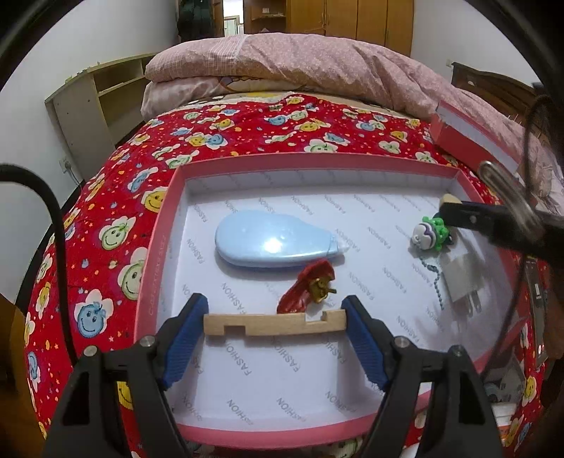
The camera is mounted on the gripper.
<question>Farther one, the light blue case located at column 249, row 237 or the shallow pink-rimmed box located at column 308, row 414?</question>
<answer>the light blue case</answer>
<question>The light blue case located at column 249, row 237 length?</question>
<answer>approx. 3.0 inches</answer>
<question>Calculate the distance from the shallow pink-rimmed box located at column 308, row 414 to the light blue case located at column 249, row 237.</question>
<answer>approx. 4.3 inches</answer>
